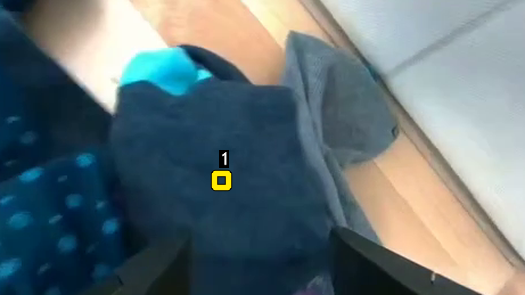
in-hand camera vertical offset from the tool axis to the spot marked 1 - 0.6 cm up
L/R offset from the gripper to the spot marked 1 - 1.4 cm to the left
